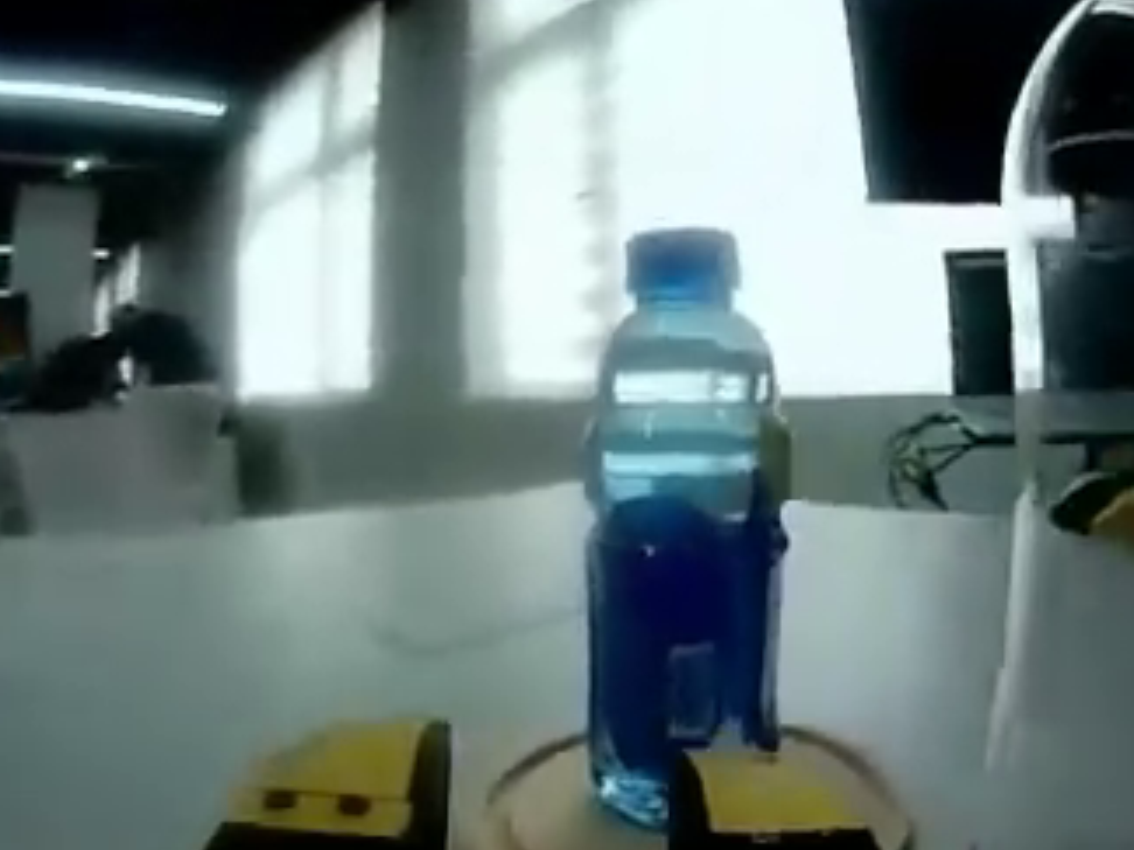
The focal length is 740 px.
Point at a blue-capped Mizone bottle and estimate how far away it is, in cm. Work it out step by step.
Pixel: (687, 550)
Endpoints: (589, 528), (782, 528)
Apparent size = 782 - 589 = 193 px
Physical size: about 6.4 cm
Distance from the camera = focal length * physical size / apparent size = 740 * 6.4 / 193 = 24.5 cm
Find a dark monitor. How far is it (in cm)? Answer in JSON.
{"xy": [960, 78], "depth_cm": 92.3}
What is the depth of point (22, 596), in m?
0.564
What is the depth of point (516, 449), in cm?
232.6
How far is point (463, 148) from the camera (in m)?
2.447
